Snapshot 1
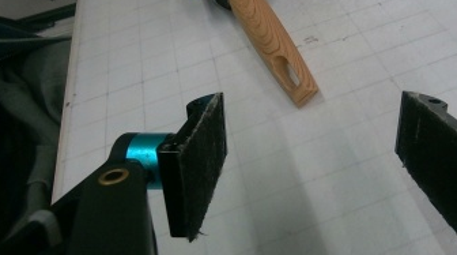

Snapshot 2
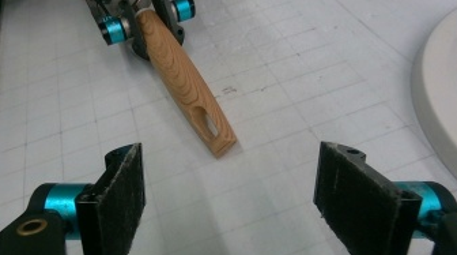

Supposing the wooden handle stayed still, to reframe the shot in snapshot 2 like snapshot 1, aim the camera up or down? Down
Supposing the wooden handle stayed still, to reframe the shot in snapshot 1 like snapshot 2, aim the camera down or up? Up
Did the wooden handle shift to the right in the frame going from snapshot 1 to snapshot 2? No
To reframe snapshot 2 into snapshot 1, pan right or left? Left
